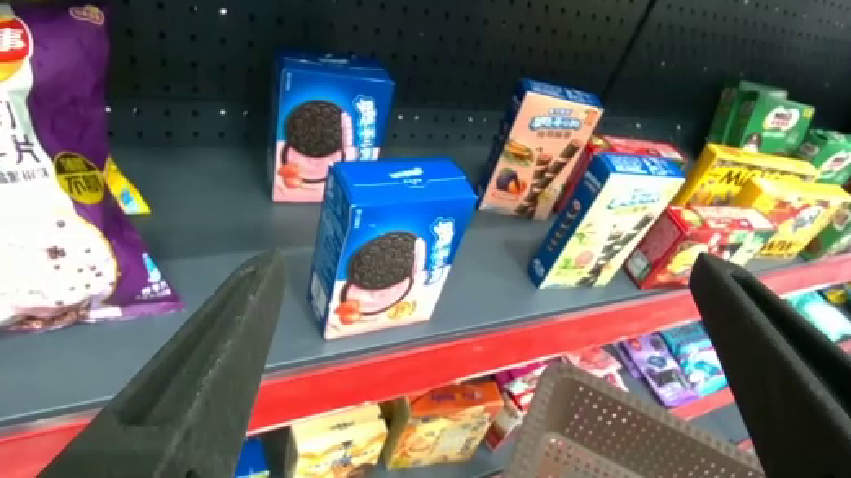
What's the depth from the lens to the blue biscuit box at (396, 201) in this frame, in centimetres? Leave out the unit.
35.5
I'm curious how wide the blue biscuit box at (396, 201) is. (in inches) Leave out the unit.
4.2
